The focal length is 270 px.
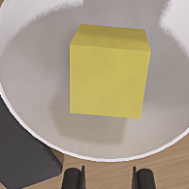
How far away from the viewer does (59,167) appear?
276 millimetres

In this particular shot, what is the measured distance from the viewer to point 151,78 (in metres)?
0.218

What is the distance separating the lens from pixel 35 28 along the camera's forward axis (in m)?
0.193

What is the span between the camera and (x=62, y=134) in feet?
0.695

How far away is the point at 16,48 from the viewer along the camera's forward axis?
188 millimetres

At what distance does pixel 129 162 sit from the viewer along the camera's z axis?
0.901ft

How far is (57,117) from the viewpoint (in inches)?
8.54

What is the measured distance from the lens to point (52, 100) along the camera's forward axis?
0.716 ft

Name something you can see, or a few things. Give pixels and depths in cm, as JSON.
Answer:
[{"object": "block", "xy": [108, 71], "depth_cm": 16.7}, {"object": "bowl", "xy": [113, 2], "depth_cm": 19.4}]
